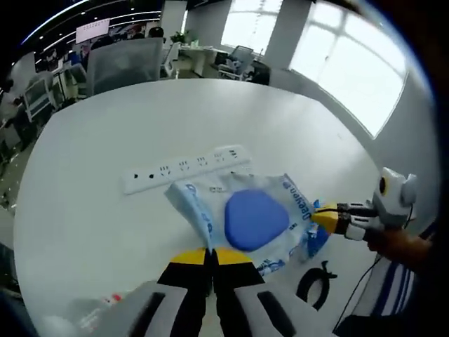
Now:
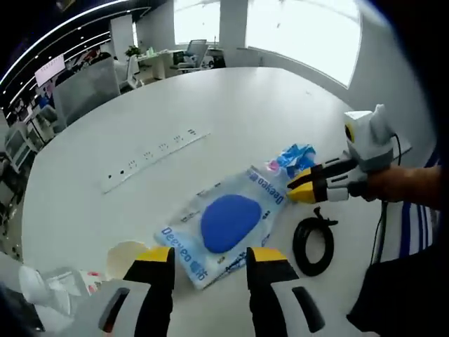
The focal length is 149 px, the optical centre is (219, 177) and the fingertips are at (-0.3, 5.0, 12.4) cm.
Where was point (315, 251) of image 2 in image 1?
[313, 296]
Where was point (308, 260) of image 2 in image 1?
[307, 301]
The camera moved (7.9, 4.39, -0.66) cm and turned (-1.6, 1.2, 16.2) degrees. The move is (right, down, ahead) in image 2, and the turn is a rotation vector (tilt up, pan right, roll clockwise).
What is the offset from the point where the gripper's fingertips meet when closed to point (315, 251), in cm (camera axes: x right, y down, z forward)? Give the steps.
Same point in image 1: (313, 296)
Lens distortion: too large to triangulate
Depth by eye: about 20.3 cm
Right of the camera: about 17.3 cm
Down from the camera: about 13.2 cm
Offset = (right, down, depth) - fingertips = (17.3, 13.2, 20.3) - (-0.3, 5.0, 12.4) = (17.6, 8.2, 7.9) cm
Is that point where the fingertips would close? no
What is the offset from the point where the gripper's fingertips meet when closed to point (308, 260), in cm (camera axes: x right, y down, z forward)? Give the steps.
Same point in image 1: (307, 301)
Lens distortion: too large to triangulate
Depth by eye: about 19.5 cm
Right of the camera: about 15.5 cm
Down from the camera: about 14.3 cm
Offset = (right, down, depth) - fingertips = (15.5, 14.3, 19.5) - (-0.3, 5.0, 12.4) = (15.8, 9.3, 7.1) cm
Is that point where the fingertips would close? no
